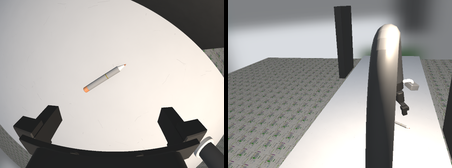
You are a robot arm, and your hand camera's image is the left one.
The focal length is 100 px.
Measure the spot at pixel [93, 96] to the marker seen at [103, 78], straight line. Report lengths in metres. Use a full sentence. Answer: The estimated distance from the marker seen at [103, 78] to the spot at pixel [93, 96] is 0.047 m.
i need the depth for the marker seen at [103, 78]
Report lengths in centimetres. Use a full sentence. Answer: The estimated depth of the marker seen at [103, 78] from the camera is 18.8 cm.
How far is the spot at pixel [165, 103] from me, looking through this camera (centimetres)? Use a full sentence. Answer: From the lens, the spot at pixel [165, 103] is about 20.4 cm away.
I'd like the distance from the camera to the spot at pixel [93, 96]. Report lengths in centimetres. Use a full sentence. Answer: The z-distance from the camera to the spot at pixel [93, 96] is 20.7 cm.
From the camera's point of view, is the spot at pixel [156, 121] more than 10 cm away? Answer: yes
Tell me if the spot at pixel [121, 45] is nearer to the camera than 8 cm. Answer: no
